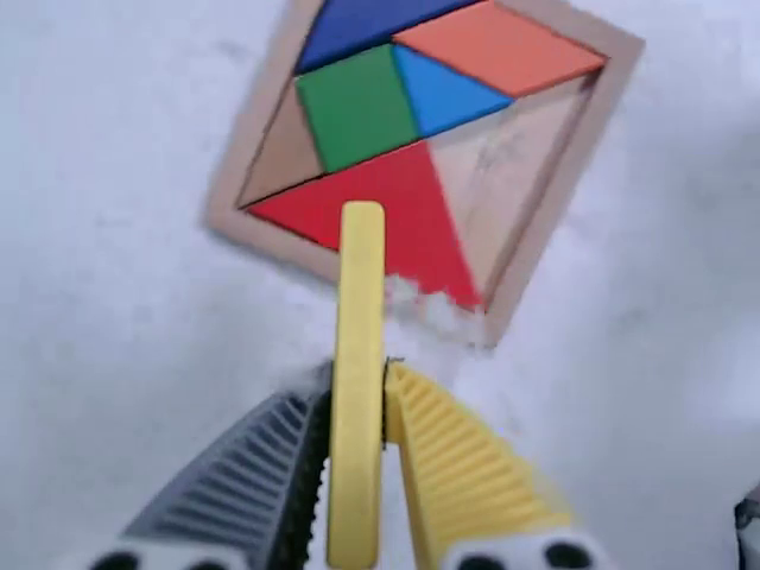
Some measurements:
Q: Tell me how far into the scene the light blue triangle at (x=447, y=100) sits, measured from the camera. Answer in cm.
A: 19.7cm
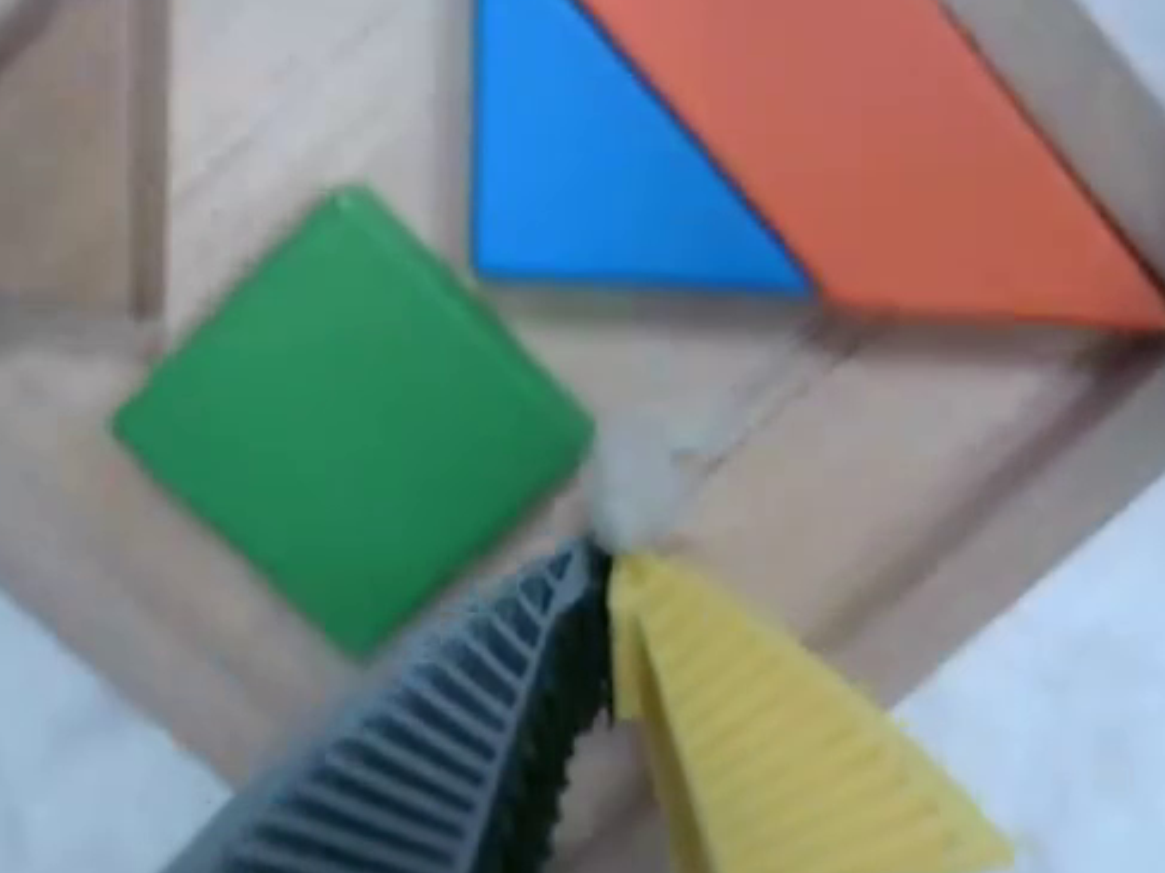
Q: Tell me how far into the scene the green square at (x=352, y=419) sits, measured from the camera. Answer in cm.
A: 11.1cm
